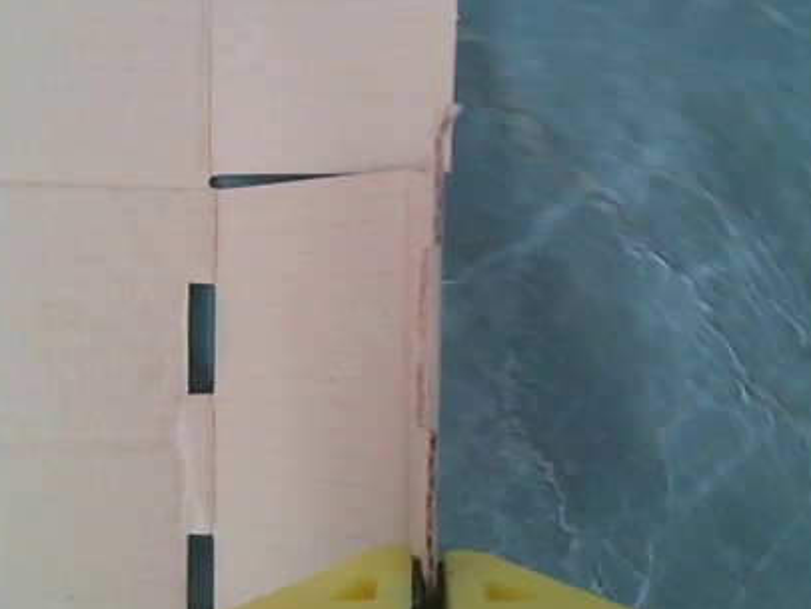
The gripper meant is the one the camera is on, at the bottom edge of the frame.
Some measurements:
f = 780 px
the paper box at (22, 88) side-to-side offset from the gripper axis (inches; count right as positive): -2.9
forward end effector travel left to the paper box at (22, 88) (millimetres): 70
